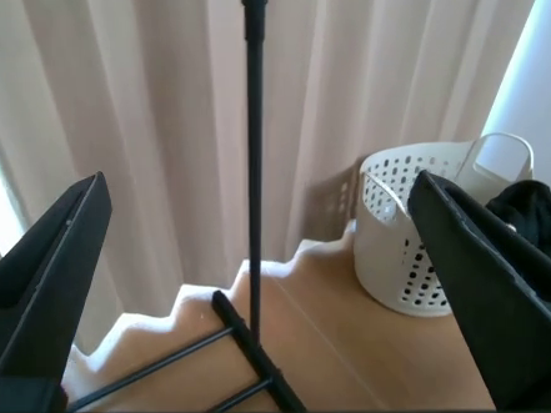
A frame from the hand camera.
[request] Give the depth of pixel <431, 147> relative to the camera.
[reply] Around 119.2 cm.
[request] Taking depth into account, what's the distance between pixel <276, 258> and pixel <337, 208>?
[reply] Somewhere around 22.9 cm.
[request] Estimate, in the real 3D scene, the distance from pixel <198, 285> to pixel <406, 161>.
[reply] Straight line: 68.6 cm.
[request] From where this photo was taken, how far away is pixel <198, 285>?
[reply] Maybe 110.7 cm.
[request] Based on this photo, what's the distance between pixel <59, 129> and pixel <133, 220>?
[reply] Straight line: 23.2 cm.
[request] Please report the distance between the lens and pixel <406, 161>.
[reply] It's about 121.0 cm away.
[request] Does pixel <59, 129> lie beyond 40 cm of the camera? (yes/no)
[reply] yes
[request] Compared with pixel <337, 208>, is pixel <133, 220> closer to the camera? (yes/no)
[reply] yes
